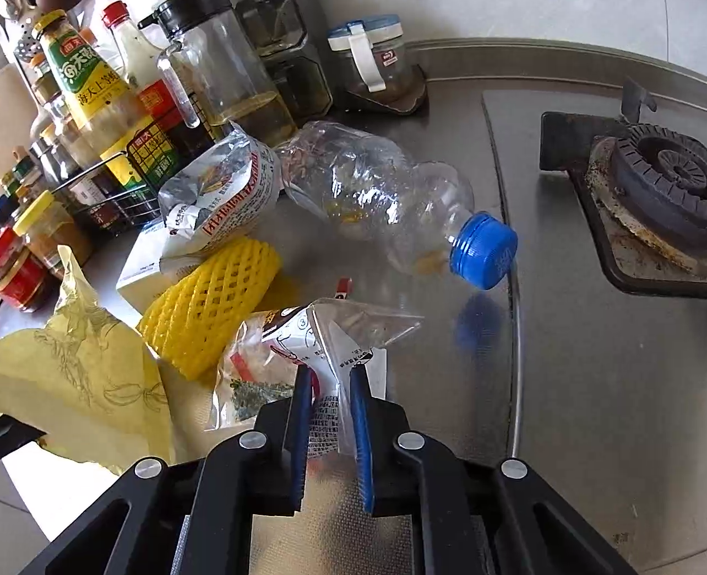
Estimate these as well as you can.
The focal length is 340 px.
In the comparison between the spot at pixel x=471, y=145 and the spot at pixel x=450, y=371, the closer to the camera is the spot at pixel x=450, y=371.
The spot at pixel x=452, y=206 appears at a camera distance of 14 centimeters.
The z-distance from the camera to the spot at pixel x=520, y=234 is 17 centimeters.
